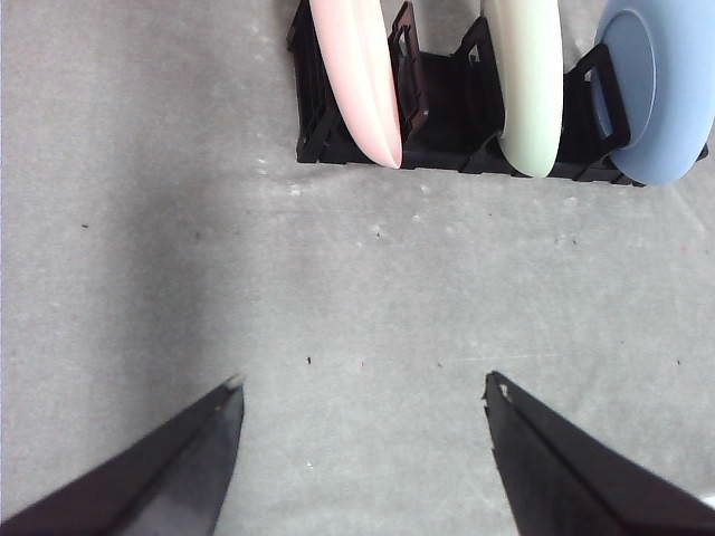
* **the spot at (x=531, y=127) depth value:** 36.6cm.
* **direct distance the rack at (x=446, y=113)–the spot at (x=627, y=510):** 44.9cm.
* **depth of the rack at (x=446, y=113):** 47.9cm.
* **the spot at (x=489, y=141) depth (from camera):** 43.9cm.
